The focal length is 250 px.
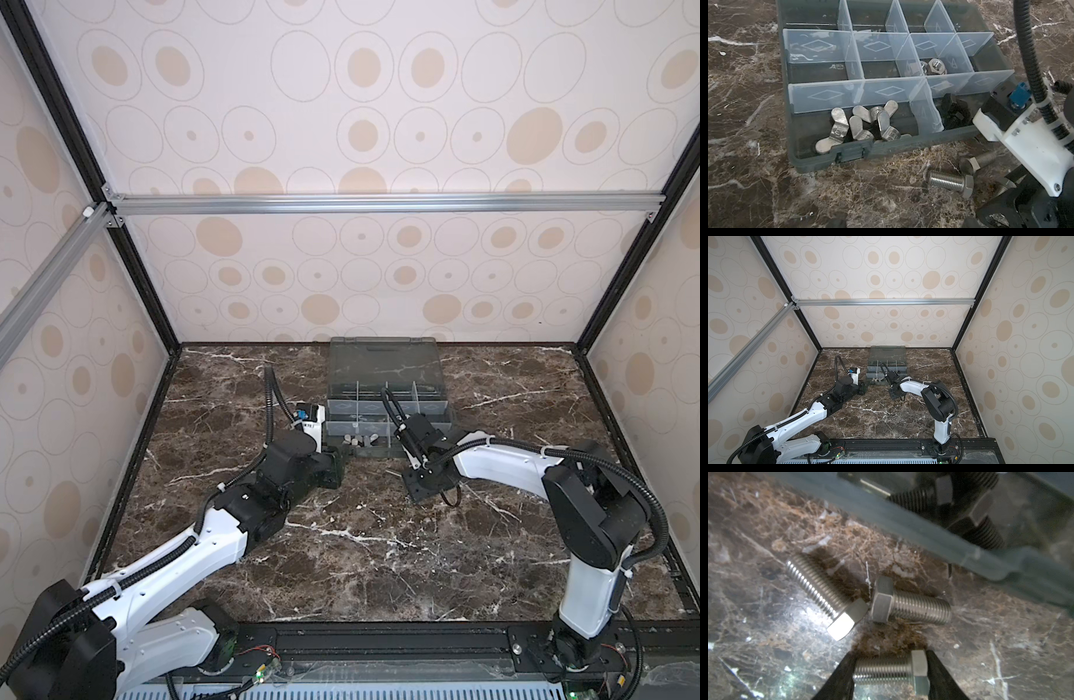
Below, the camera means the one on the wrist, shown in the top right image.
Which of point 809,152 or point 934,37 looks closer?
point 809,152

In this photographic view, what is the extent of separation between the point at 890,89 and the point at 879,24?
0.134 metres

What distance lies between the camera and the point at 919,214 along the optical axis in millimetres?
281

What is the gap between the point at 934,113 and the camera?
275 millimetres

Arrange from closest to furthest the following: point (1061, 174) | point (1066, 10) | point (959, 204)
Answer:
point (1061, 174), point (959, 204), point (1066, 10)

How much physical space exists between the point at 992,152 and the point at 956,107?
70mm

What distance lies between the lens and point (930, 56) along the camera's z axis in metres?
0.371

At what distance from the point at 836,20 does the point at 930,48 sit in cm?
13.7

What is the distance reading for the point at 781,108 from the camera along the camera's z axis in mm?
286

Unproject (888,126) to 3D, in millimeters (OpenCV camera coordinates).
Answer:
(-2, 12, 289)

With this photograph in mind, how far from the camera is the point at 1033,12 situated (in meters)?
0.535

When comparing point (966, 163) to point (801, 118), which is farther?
point (966, 163)

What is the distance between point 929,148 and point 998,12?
0.342 meters

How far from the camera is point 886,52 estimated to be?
13.22 inches

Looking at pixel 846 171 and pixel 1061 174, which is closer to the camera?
pixel 1061 174

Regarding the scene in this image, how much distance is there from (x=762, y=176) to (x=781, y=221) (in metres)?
0.044

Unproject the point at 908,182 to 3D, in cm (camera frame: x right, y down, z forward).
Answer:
(2.0, 7.1, 29.1)

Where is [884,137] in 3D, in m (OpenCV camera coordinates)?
(-0.006, 0.024, 0.284)

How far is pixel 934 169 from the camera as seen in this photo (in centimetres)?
30.8

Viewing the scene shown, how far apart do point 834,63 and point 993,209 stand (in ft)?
0.786

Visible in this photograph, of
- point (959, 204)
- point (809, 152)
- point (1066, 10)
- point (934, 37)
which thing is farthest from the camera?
point (1066, 10)

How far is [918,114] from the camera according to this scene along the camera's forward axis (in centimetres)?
31.4

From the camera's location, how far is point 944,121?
337mm
